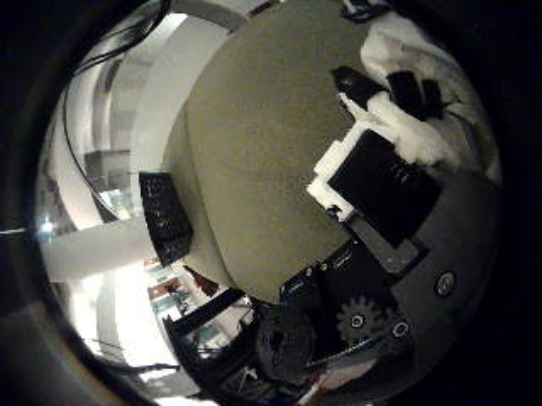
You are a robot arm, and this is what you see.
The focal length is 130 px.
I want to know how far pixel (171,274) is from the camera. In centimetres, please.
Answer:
Roughly 638.3 cm.
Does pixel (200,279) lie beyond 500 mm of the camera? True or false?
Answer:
True.
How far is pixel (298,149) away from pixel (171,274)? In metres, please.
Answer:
Roughly 10.334 m.
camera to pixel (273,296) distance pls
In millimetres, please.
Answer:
Roughly 231 mm.
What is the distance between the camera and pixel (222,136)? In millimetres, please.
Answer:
Roughly 233 mm.
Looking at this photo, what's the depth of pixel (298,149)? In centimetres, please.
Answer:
Roughly 14.9 cm.
